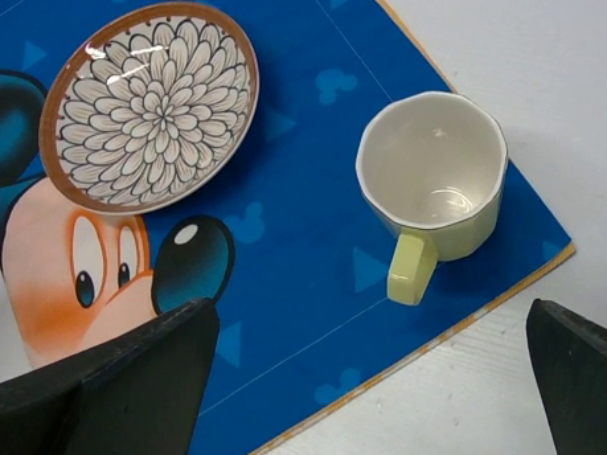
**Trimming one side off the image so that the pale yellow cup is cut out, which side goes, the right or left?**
right

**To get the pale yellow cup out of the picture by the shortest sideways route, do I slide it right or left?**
right

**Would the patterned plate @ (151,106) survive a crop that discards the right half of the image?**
yes

